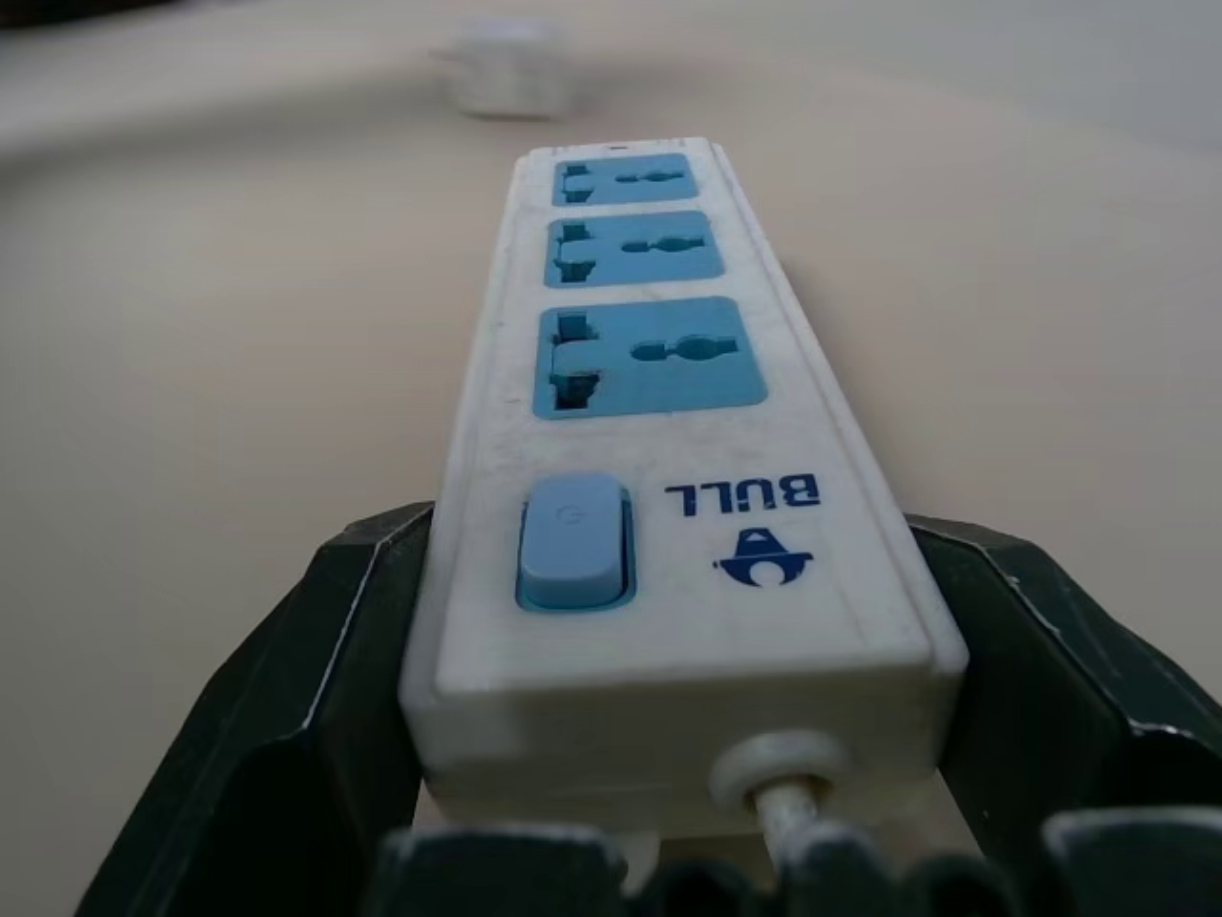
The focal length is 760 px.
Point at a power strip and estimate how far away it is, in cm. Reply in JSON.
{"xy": [680, 610], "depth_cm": 7.2}
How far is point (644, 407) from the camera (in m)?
0.099
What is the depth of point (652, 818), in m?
0.078
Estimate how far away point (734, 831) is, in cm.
7.9
